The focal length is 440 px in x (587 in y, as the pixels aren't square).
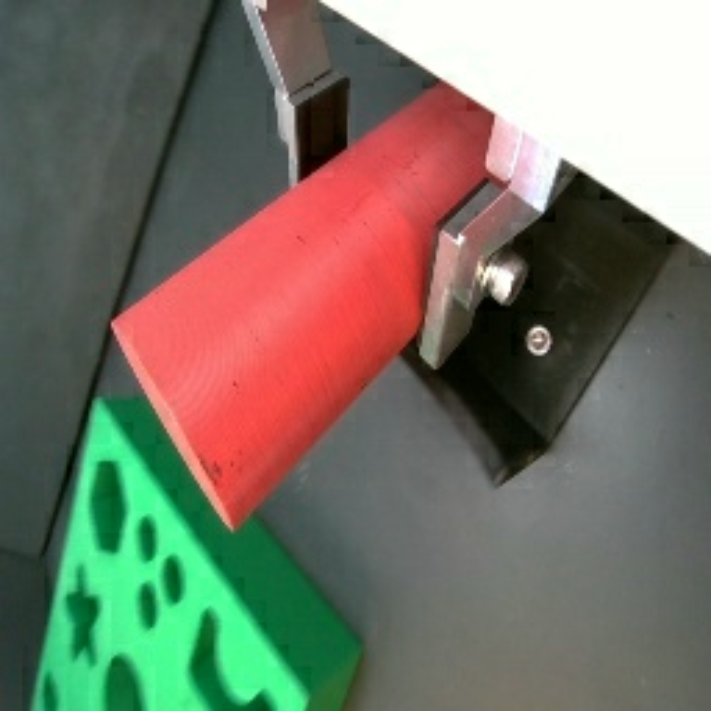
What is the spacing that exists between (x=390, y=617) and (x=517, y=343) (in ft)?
0.424

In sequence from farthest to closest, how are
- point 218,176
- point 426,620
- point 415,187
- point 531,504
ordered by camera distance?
point 218,176 → point 426,620 → point 531,504 → point 415,187

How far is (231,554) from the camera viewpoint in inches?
10.07

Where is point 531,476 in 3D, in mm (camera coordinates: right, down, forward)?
(84, 40, 196)

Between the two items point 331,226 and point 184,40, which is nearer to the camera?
point 331,226

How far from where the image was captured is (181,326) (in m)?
0.104

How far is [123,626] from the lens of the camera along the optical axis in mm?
291

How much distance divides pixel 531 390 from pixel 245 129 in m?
0.237

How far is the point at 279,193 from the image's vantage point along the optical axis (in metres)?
0.290

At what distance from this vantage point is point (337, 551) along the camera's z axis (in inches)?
10.04

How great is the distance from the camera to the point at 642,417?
0.173 metres

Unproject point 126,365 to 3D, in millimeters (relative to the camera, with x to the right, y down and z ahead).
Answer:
(-199, 4, 390)

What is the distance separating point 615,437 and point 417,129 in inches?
4.86

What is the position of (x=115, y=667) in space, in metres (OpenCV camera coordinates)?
(-0.165, 0.165, 0.306)

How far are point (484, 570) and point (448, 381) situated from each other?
8.9 centimetres

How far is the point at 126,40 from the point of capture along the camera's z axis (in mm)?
327

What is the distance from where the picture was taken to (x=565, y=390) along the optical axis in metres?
0.183

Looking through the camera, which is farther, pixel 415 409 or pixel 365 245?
pixel 415 409

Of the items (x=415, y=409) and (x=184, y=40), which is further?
(x=184, y=40)

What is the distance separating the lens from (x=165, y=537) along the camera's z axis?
0.268m

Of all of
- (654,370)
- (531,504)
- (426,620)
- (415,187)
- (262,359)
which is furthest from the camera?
(426,620)

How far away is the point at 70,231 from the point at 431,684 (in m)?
0.376

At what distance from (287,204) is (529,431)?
0.390 ft
